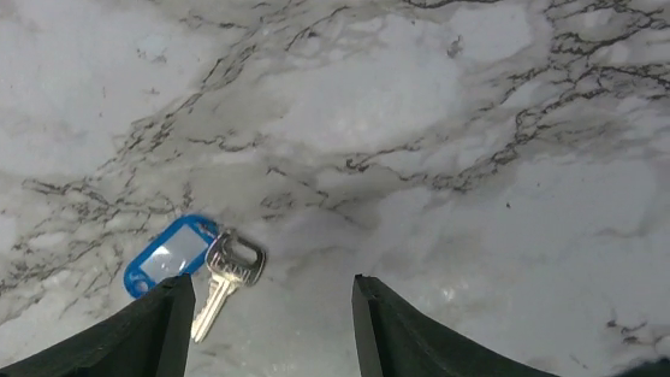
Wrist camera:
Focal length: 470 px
**Question:** If the metal key at pixel <232, 271> stays put, does the gripper need to shift left to align with it?
1. Yes 2. No
**Answer:** 1

**Question:** Along the horizontal axis, is the end effector right of the blue tag at pixel <177, 251>?
1. Yes 2. No
**Answer:** 1

**Question:** Would the fingertips go beyond being level with the blue tag at pixel <177, 251> if the gripper moved 7 centimeters the way it points?
1. No 2. Yes
**Answer:** 2

